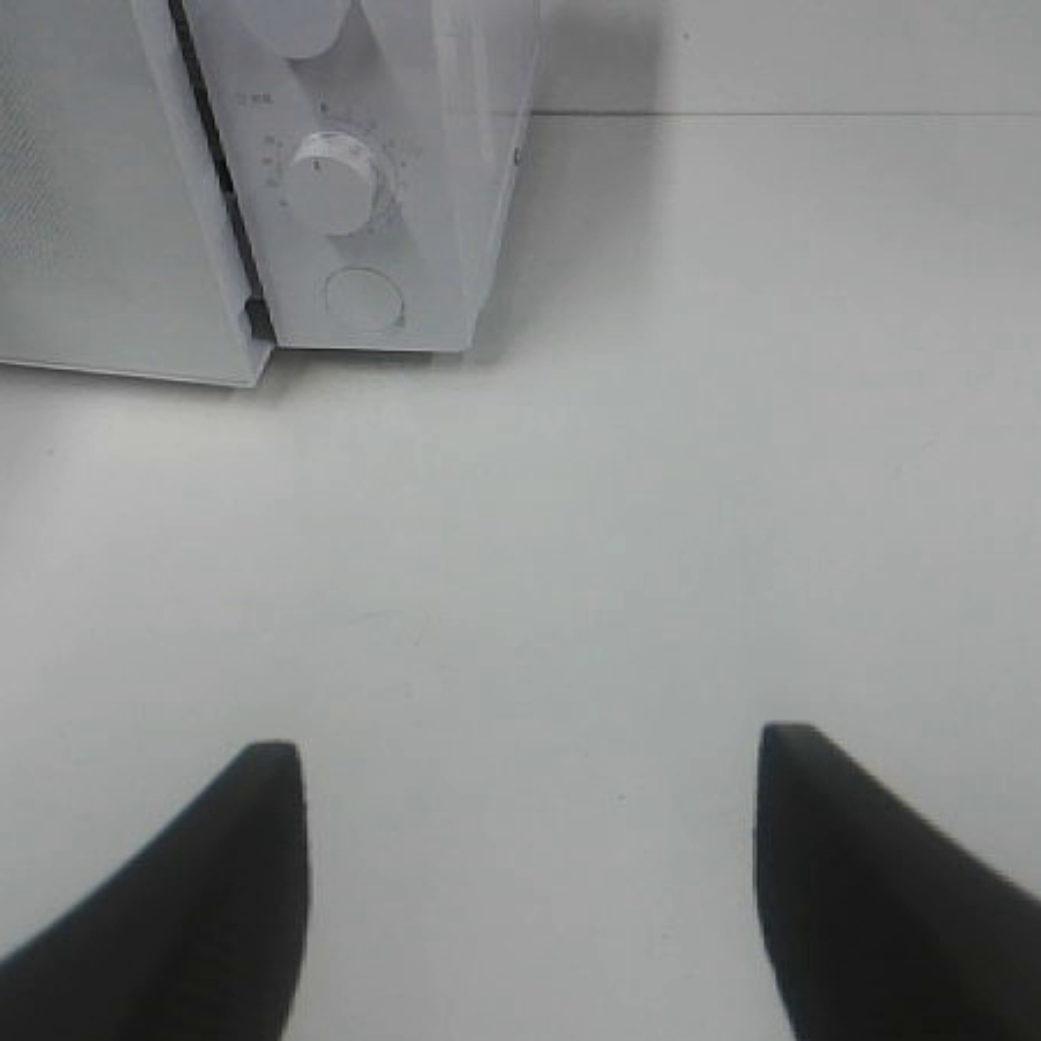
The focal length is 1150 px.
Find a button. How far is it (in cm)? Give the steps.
Pixel: (365, 303)
Endpoints: (324, 301), (402, 301)
Apparent span = 402 − 324 = 78 px
Actual span ≈ 3.4 cm
Depth = focal length × actual span / apparent span = 1150 × 3.4 / 78 = 50.1 cm
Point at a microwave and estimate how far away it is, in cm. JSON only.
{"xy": [379, 162], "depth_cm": 44.7}
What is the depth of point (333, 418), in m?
0.513
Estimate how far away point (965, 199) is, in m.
0.609
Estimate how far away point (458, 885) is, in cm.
36.6
